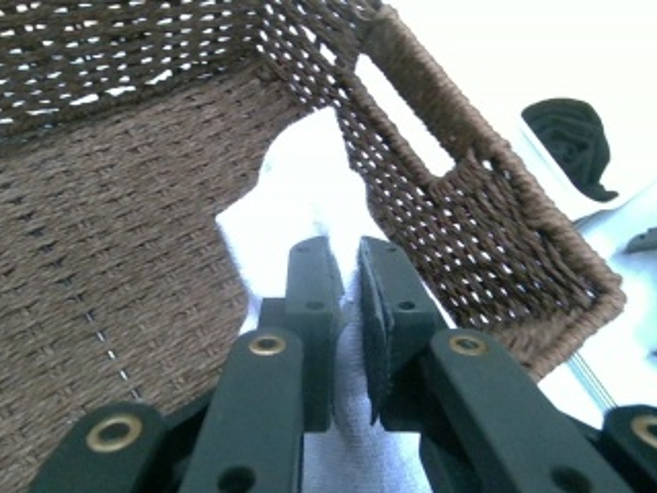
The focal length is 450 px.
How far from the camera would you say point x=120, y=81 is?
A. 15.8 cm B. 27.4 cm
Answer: B
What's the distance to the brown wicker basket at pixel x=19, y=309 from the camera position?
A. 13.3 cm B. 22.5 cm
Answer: B
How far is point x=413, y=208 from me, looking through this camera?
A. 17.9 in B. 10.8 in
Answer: B
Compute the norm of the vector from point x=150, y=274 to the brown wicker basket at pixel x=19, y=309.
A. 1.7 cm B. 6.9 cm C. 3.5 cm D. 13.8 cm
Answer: B
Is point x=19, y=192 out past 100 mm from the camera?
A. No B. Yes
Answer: B
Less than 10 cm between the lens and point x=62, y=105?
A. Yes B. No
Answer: B
